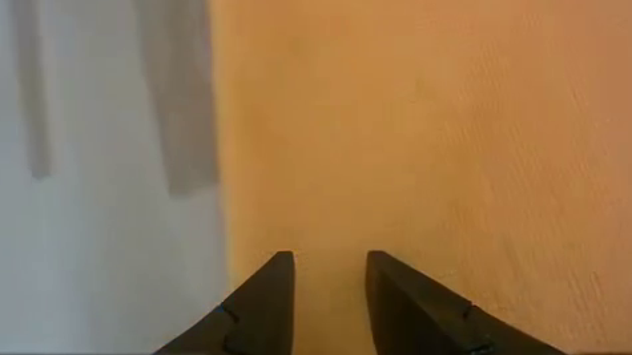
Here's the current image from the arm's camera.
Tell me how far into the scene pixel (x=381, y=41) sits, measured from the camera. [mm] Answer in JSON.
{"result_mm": 137}
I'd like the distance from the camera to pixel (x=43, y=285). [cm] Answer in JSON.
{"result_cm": 13.6}
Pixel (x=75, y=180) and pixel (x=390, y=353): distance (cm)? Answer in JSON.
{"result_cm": 12.2}
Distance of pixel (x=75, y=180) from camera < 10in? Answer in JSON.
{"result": true}
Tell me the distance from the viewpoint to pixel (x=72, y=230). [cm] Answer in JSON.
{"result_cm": 14.1}
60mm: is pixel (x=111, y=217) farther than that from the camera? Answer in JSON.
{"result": true}
